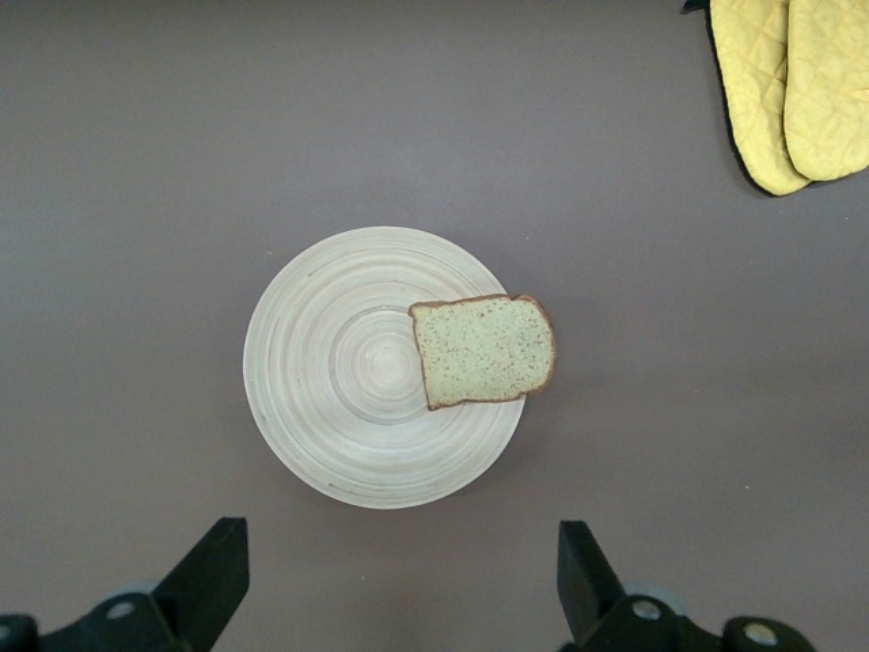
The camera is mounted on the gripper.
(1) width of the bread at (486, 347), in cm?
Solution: About 13.9 centimetres.
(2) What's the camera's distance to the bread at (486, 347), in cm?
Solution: Estimated at 53.3 centimetres.
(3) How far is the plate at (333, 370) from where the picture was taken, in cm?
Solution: Somewhere near 57.7 centimetres.
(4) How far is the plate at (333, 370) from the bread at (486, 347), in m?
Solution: Roughly 0.172 metres.
